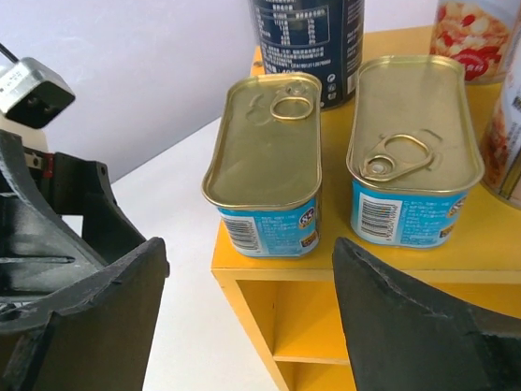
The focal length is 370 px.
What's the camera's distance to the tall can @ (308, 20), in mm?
216 mm
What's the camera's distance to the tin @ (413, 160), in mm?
163 mm
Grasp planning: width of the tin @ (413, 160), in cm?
5.5 cm
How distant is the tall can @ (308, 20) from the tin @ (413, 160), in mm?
111 mm
